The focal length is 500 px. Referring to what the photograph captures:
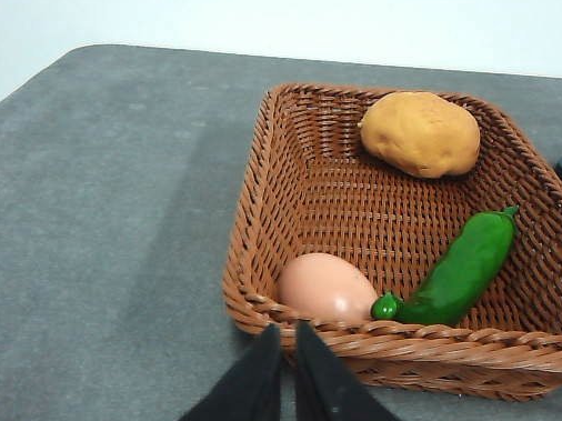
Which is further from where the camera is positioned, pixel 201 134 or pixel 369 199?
pixel 201 134

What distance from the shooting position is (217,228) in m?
0.364

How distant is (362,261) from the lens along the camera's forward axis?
12.72 inches

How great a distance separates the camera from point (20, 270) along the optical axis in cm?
31.4

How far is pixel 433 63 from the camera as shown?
2.386ft

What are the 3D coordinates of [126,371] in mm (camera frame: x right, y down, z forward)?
(-78, 81, 254)

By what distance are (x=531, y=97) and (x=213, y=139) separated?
1.403 ft

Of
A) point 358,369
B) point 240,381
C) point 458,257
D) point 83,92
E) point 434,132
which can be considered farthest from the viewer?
point 83,92

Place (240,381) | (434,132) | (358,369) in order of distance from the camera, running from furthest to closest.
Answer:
(434,132) > (358,369) > (240,381)

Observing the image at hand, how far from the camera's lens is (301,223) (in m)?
0.356

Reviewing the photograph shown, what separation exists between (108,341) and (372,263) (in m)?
0.163

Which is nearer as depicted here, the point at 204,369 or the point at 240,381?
the point at 240,381

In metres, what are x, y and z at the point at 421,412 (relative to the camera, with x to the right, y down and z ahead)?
(0.068, 0.098, 0.243)

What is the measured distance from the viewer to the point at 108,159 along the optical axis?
1.448ft

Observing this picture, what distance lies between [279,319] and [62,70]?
0.546 metres

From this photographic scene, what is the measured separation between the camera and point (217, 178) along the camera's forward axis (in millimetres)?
425

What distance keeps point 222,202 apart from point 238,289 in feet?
0.596

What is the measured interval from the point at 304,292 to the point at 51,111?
1.277 feet

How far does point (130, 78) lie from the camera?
24.48 inches

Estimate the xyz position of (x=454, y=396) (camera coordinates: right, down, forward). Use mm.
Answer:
(87, 93, 252)

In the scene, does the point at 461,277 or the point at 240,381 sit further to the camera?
the point at 461,277

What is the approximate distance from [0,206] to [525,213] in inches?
14.31

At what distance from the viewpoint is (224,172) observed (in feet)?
1.423
